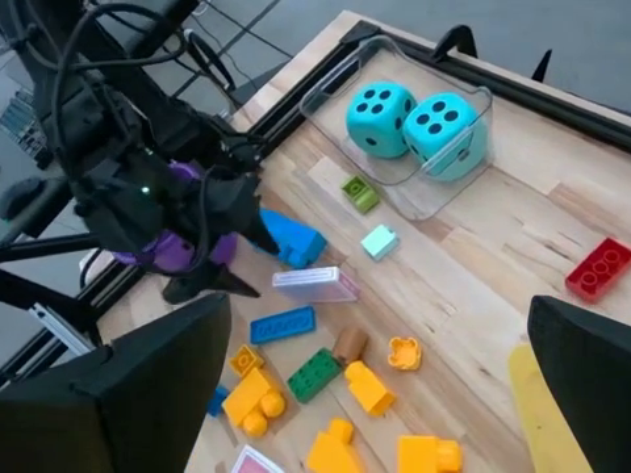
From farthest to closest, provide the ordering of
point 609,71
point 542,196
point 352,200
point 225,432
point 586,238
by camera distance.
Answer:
point 609,71 → point 352,200 → point 225,432 → point 542,196 → point 586,238

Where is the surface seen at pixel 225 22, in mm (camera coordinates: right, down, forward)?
(-652, -1559, 3159)

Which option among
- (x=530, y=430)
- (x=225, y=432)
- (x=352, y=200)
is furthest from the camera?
(x=352, y=200)

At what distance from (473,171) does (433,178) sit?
0.062 meters

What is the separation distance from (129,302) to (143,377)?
0.772m

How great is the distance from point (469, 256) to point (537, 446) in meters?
0.214

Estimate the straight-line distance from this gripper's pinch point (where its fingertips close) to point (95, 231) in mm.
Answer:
342

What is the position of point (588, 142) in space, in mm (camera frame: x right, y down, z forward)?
(338, -116, 505)

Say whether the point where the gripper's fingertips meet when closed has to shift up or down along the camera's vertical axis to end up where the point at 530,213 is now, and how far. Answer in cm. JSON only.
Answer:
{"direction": "up", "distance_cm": 4.7}

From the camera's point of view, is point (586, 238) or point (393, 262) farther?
point (393, 262)

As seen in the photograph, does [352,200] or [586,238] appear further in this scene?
[352,200]

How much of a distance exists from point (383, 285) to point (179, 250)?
252mm

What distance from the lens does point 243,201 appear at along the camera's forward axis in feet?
1.475

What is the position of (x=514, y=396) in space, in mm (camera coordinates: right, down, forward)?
(201, 161, 416)

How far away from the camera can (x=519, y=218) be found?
0.501m

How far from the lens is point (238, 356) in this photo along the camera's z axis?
0.579 meters

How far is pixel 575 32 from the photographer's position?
1.669 metres

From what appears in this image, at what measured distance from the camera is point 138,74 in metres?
0.614

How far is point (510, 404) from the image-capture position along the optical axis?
0.415 m

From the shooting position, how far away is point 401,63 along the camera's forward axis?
735mm

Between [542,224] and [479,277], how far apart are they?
0.098 meters

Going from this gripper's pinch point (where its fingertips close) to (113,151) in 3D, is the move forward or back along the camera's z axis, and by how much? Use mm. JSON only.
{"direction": "forward", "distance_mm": 300}

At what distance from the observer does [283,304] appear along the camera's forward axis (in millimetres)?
609

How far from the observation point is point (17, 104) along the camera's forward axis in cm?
127.9

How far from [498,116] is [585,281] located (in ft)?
0.902

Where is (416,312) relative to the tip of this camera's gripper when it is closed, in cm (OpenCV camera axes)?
(10.5, 7.2, 40.2)

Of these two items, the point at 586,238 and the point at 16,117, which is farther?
the point at 16,117
